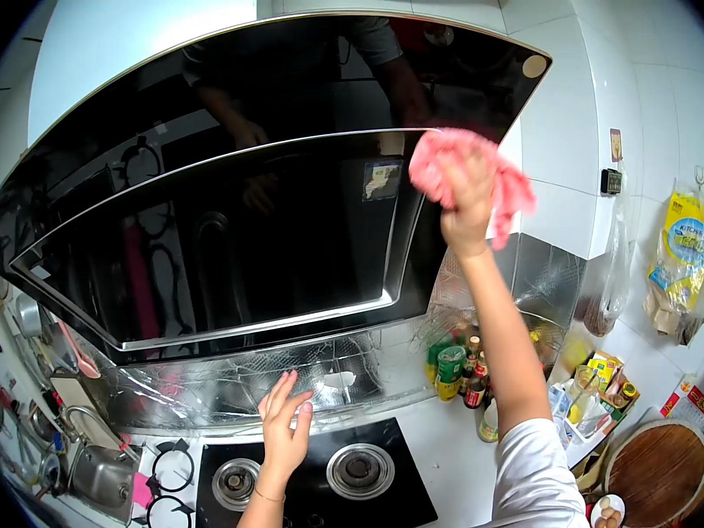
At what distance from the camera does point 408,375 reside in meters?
0.838

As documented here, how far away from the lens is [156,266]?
97.5 cm

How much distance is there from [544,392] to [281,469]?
1.236 feet

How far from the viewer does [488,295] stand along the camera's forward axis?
1.045 feet

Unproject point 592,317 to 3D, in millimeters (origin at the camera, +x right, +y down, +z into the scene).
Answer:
(649, 140, 504)

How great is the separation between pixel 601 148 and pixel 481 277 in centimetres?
46.6

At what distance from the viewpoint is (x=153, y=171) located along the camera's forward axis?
83.9 centimetres

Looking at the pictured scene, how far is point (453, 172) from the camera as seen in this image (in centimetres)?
25.8

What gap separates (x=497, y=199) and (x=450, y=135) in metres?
0.111

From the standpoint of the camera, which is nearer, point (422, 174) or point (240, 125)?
point (422, 174)

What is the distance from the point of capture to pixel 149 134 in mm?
788

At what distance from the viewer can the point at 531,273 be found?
27.61 inches

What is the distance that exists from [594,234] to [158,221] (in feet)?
4.939

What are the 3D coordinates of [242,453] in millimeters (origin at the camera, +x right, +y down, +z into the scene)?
(-388, 646, 705)

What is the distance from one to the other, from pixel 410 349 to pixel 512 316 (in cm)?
51.2

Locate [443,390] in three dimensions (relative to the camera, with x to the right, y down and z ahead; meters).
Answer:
(0.297, 0.414, 0.784)

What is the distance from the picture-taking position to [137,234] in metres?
0.927

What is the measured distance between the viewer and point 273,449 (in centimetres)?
30.7

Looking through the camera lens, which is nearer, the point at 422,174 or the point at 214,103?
the point at 422,174

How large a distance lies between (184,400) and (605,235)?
1.383 metres
